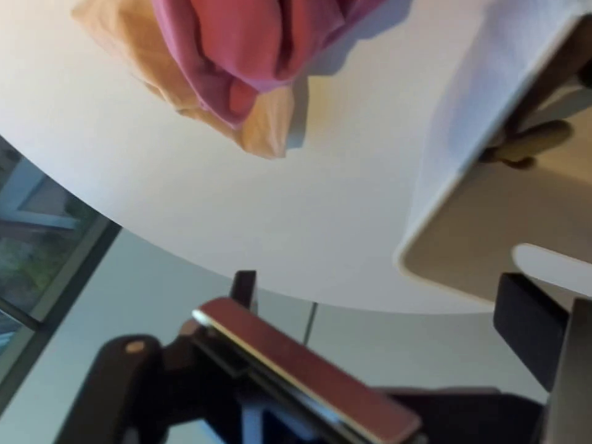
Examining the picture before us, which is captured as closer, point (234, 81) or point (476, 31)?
point (234, 81)

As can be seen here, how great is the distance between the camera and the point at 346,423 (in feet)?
0.24

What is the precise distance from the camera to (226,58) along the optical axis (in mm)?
230

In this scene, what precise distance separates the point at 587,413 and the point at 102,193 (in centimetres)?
63.4

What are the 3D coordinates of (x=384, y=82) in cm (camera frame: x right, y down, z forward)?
(7.5, -11.8, 38.4)

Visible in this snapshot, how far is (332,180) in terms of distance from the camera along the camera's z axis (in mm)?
492

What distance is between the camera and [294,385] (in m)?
0.09

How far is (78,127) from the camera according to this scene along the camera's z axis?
20.67 inches

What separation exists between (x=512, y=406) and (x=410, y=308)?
57.5cm

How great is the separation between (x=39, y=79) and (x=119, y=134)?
95 millimetres

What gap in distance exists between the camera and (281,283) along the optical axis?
0.69 meters

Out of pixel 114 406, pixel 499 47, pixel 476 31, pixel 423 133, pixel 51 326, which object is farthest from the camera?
pixel 51 326

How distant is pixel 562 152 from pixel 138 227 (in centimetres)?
54.4

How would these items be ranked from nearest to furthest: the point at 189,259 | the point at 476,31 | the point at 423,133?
the point at 476,31 → the point at 423,133 → the point at 189,259

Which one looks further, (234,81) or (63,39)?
(63,39)

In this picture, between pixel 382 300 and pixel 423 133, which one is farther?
pixel 382 300

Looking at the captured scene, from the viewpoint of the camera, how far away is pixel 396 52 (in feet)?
1.18

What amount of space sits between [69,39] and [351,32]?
26.9 centimetres

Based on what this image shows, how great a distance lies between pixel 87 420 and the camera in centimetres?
8.0

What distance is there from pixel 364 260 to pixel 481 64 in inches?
13.83

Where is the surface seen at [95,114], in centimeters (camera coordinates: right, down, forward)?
(-22.3, -12.0, 50.2)

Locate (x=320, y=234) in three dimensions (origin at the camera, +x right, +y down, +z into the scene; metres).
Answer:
(0.031, 0.015, 0.569)

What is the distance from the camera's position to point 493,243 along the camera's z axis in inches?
13.57
